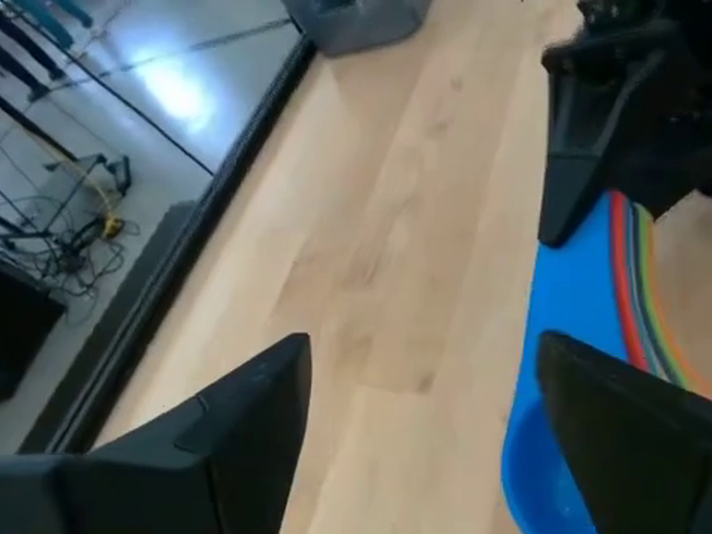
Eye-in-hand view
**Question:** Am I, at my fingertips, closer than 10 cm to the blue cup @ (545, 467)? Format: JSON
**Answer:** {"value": true}

